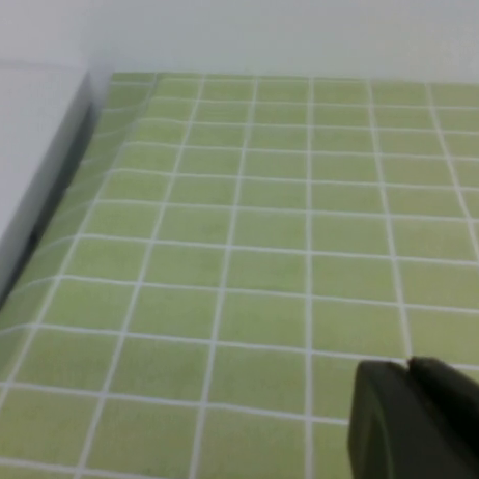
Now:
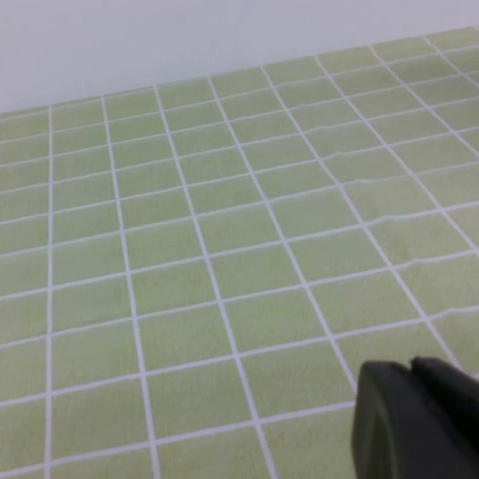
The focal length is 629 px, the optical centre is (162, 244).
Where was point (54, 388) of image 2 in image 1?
[219, 338]
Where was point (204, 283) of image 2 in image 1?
[387, 283]
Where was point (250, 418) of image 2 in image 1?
hidden
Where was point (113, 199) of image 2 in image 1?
[304, 179]
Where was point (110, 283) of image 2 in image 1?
[288, 258]
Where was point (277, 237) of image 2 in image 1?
[474, 258]
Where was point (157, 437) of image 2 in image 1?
[313, 413]
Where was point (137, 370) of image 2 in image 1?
[303, 346]
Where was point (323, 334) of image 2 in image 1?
out of view
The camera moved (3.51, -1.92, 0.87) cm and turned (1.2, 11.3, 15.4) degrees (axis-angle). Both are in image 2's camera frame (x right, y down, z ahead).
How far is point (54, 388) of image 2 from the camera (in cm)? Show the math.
Same point in image 1: (219, 338)
Lens distortion: small
Without the rotation = (219, 338) rotated by (-1.2, -11.3, -15.4) degrees = (121, 349)
Disparity in x = 121 - 54 = 67 px
Pixels from centre = 121 - 162 = -41 px
Depth = (focal length * move right - pixels from centre * move ahead) / disparity = (629 * 3.51 - (-41) * 0.87) / 67 = (2207.79 - (-35.67)) / 67 = 2243.46 / 67 = 33.5 cm
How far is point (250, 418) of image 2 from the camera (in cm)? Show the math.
Same point in image 1: hidden, so can't triangulate
Depth ~ 30.8 cm
